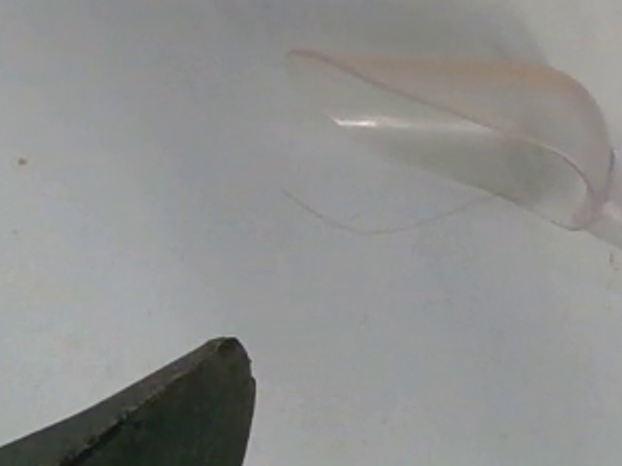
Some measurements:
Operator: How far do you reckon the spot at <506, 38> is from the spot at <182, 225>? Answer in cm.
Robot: 14.5
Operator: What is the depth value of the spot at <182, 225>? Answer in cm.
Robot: 34.6
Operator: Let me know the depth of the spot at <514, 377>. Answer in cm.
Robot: 32.6
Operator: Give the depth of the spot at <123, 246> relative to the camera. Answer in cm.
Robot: 34.6
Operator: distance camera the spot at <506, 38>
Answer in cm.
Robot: 35.3
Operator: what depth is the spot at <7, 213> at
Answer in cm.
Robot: 35.2
